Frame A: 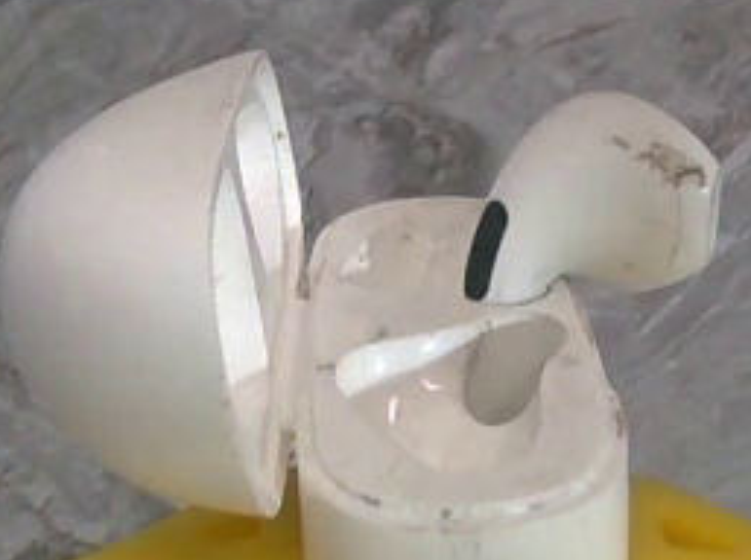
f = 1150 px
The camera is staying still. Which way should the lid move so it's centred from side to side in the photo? right
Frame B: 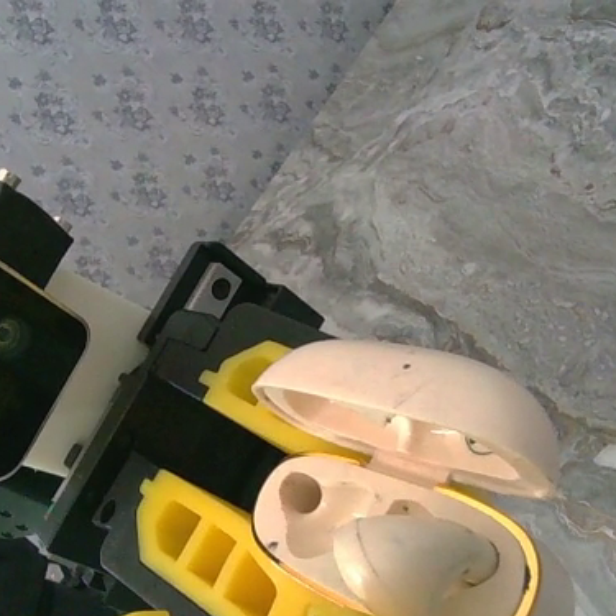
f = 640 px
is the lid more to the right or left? right
